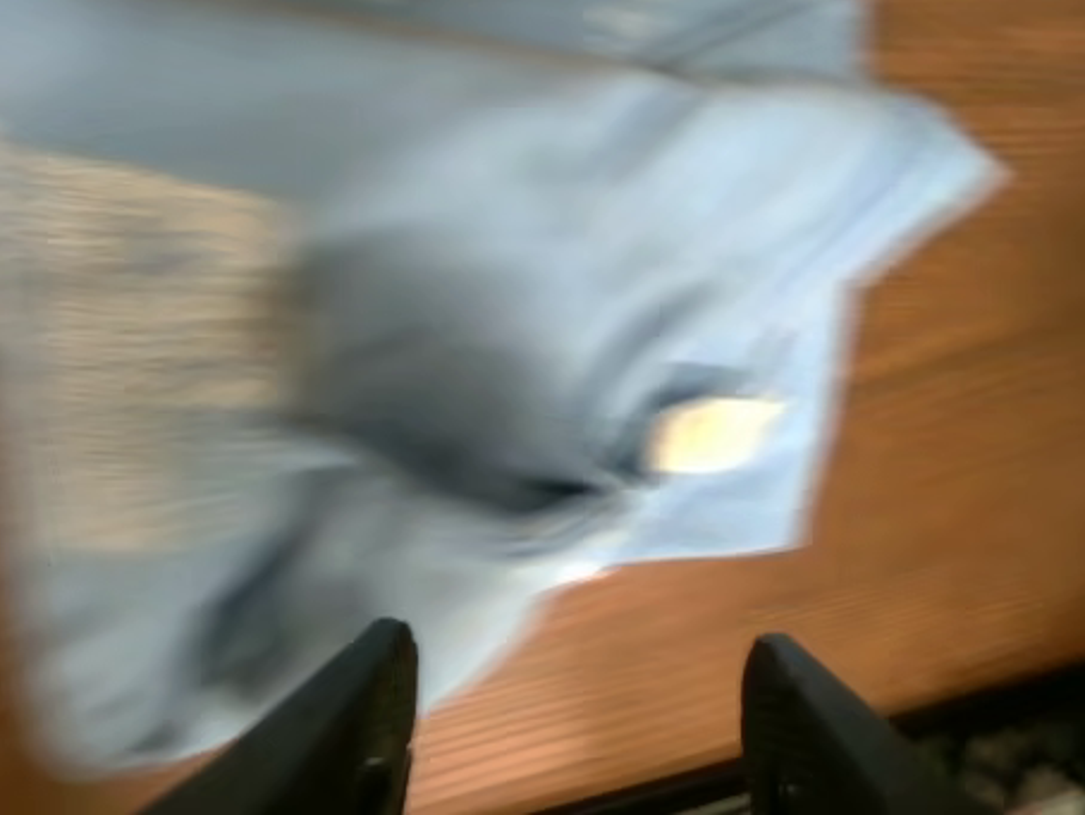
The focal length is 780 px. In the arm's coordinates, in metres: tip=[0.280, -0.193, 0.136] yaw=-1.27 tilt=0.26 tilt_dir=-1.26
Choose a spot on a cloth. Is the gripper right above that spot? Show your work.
Cloth: pixel (374, 254)
Going straight down, the gripper lands at: (453, 286)
Error right in the picture: about -0.021 m
Error up in the picture: about 0.011 m
Picture right, in the arm's axes = (cos(yaw), sin(yaw)) = (cos(-1.27), sin(-1.27)) = (0.296, -0.955)
Picture up, in the arm's axes = (-sin(yaw), cos(yaw)) = (0.955, 0.296)
Move = error right * picture right + error up * picture up = -0.021 * (0.296, -0.955) + 0.011 * (0.955, 0.296) = (0.004, 0.023) m
Target = tip + move = (0.280, -0.193) + (0.004, 0.023) = (0.284, -0.170) m
Distance to move = sqrt(0.004^2 + 0.023^2) = 0.023 m
Lined up (within 0.02 m)? 0.023 >= 0.02, so no
